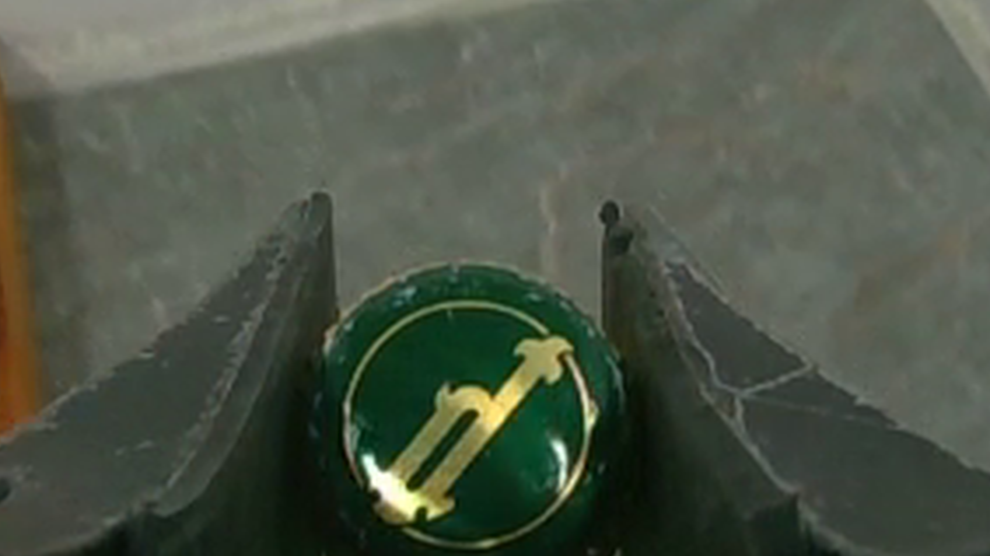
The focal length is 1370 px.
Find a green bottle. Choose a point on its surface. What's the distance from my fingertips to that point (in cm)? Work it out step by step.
Where the fingertips would meet: at (472, 246), depth ≈ 14.9 cm
Green bottle: at (470, 421), depth ≈ 10.5 cm
Ahead = object depth - fingertip depth = 10.5 - 14.9 = -4.4 cm
Right of the fingertips ≈ 0.0 cm
Down from the fingertips ≈ 0.9 cm
Distance = √(ahead² + right² + down²) = √((-4.4)² + 0.0² + 0.9²) = 4.5 cm
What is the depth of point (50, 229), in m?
0.537
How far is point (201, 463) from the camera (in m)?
0.080
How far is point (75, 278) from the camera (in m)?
0.522
